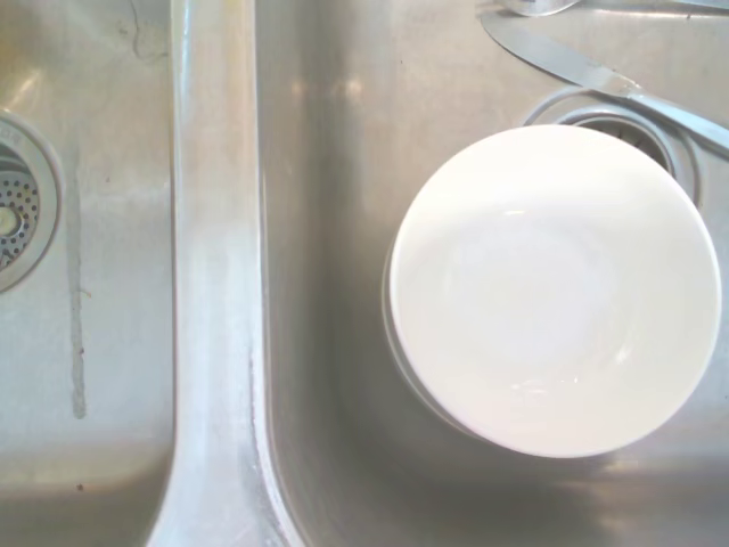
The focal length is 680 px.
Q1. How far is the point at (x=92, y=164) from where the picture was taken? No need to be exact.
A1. roughly 44 cm

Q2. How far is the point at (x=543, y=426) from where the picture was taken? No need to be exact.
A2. roughly 33 cm

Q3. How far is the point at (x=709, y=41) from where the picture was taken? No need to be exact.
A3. roughly 45 cm

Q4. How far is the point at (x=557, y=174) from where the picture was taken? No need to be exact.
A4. roughly 34 cm

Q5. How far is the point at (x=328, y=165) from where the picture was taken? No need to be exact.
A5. roughly 44 cm

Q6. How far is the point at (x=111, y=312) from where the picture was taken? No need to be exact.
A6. roughly 43 cm

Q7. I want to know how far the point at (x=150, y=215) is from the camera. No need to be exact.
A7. roughly 44 cm

